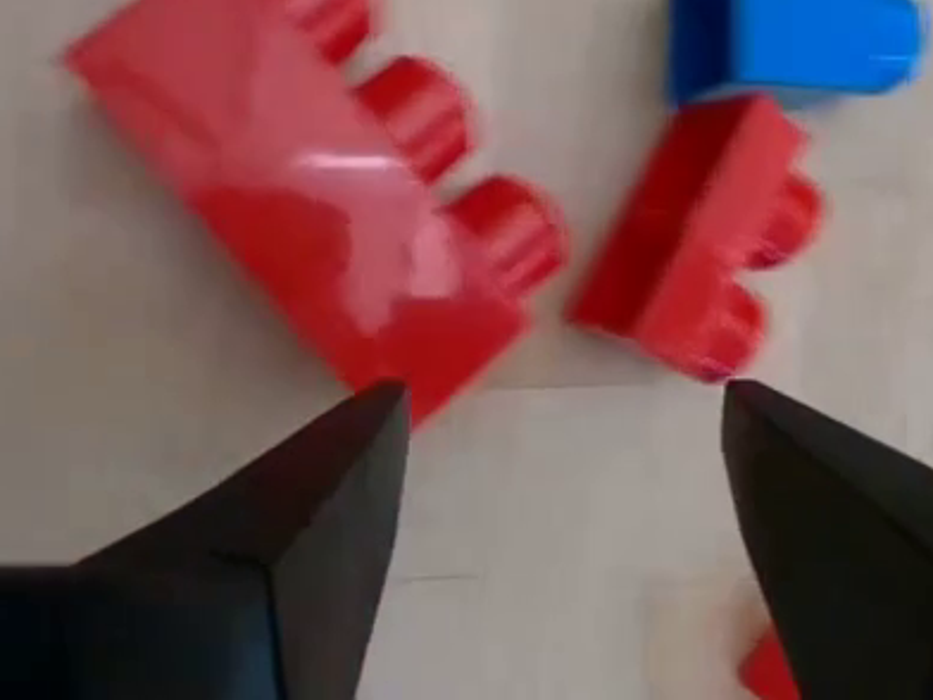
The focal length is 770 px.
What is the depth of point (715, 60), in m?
0.180
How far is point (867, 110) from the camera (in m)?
0.220
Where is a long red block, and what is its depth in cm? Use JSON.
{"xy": [320, 177], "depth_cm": 14.7}
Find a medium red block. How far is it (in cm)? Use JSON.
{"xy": [698, 234], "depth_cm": 17.0}
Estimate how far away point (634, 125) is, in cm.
20.0
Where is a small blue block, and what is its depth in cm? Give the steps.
Location: (791, 20)
Edges: (669, 26), (927, 26)
Apparent size = 927 - 669 = 258 px
True size ≈ 6.3 cm
Distance from the camera = focal length × true size / apparent size = 770 × 6.3 / 258 = 18.8 cm
